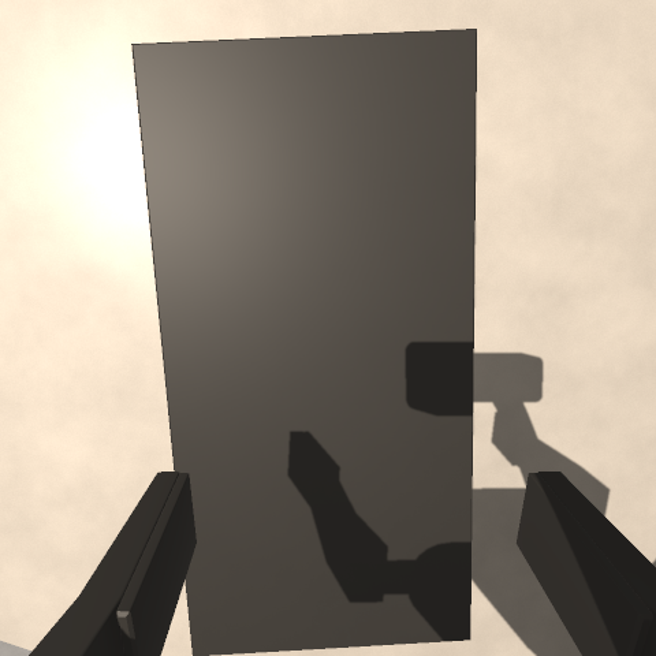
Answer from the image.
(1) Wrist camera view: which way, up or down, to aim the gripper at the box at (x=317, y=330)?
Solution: up
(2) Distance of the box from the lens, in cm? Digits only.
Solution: 16.2
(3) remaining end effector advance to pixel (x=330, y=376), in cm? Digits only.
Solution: 7.2
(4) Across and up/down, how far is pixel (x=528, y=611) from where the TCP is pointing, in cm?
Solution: 13.8 right; 20.2 down
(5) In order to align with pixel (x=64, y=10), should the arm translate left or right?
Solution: left
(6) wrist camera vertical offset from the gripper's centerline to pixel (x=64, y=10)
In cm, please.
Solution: 15.9 up
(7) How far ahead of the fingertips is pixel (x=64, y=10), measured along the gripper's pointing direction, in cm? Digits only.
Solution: 18.8
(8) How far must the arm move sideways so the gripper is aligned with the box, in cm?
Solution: 0.7 left
